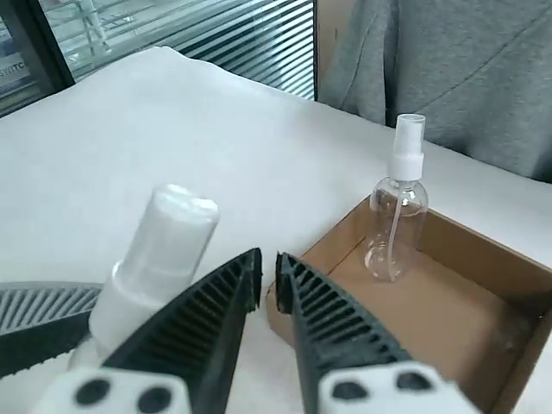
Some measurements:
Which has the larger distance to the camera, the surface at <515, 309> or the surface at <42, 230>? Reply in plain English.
The surface at <42, 230> is the farther one.

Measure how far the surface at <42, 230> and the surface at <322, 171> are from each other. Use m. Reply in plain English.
approx 0.336 m

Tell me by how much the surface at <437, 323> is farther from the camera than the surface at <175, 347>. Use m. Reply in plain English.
Approximately 0.256 m.

